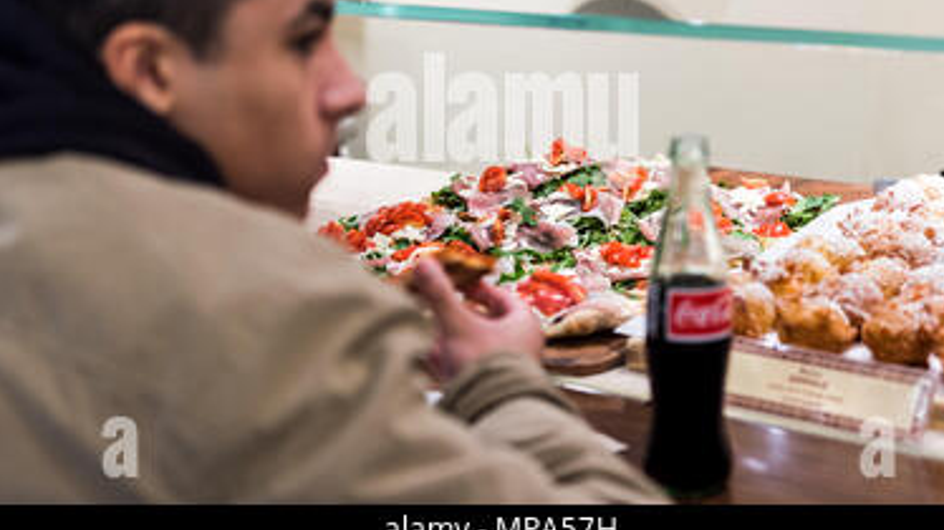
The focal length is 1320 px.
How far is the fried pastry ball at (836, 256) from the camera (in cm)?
169.7
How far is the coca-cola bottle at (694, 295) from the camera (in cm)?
121.5
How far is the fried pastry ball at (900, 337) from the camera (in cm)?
146.8
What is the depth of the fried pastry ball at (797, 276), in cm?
161.0
